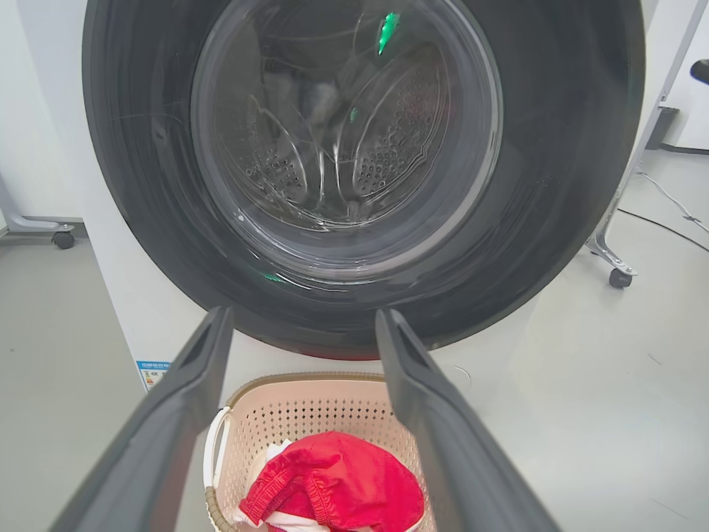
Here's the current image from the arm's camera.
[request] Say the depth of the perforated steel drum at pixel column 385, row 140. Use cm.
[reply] Approx. 40.3cm.
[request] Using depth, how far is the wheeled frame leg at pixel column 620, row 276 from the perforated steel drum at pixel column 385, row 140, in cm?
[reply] Approx. 96.4cm.
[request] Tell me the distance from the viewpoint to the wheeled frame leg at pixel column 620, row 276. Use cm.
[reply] Approx. 105.8cm.
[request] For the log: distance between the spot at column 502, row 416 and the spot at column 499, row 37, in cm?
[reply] Approx. 57.0cm.
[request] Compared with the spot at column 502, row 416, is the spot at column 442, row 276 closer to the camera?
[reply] Yes.
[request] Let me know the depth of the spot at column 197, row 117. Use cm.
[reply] Approx. 35.9cm.
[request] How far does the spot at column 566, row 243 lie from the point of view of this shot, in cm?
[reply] Approx. 33.4cm.
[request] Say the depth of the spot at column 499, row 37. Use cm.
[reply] Approx. 31.0cm.
